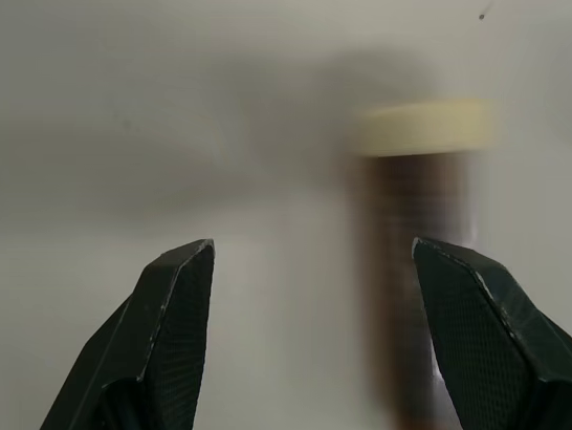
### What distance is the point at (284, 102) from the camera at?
136 mm

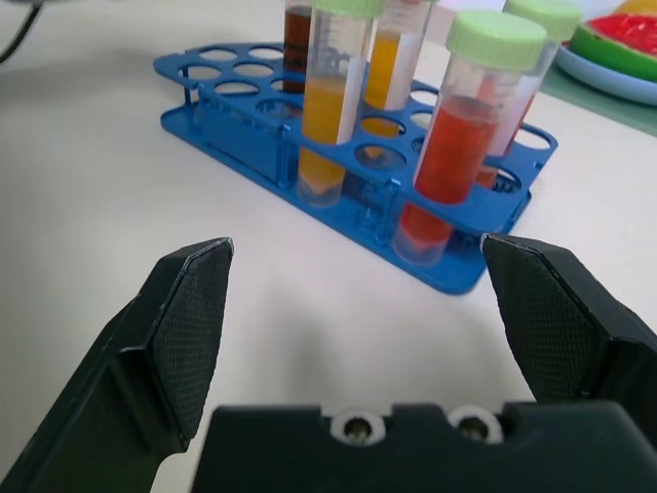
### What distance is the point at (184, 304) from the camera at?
73 mm

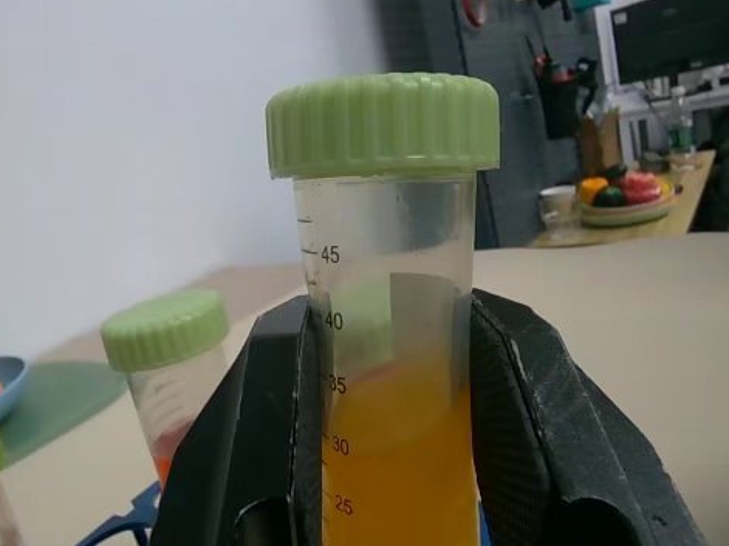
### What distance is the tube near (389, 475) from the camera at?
91 mm

